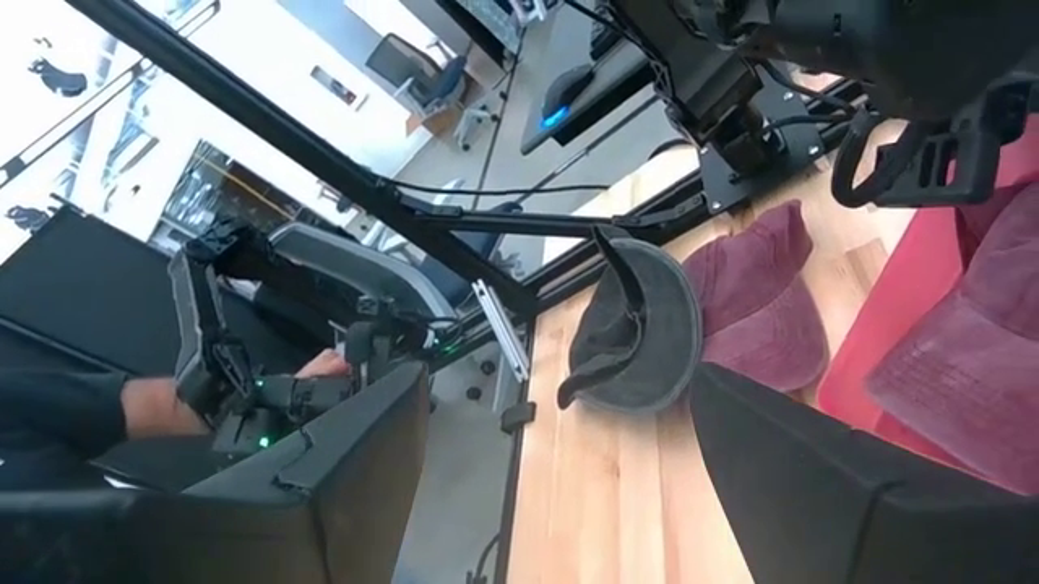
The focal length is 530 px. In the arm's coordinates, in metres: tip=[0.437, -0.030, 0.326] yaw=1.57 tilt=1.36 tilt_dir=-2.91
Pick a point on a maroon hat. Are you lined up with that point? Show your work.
Maroon hat: at (953, 383)
Spot straight below the gripper: below the picture
Error right in the picture ~ 0.067 m
Error up in the picture ~ 0.123 m
Picture right, in the arm's axes = (cos(yaw), sin(yaw)) = (cos(1.57), sin(1.57)) = (0.001, 1.000)
Picture up, in the arm's axes = (-sin(yaw), cos(yaw)) = (-1.000, 0.001)
Move = error right * picture right + error up * picture up = 0.067 * (0.001, 1.000) + 0.123 * (-1.000, 0.001) = (-0.123, 0.067) m
Target = tip + move = (0.437, -0.030) + (-0.123, 0.067) = (0.314, 0.037) m
Distance to move = sqrt((-0.123)**2 + 0.067**2) = 0.140 m
Lined up (within 0.02 m)? 0.140 >= 0.02, so no
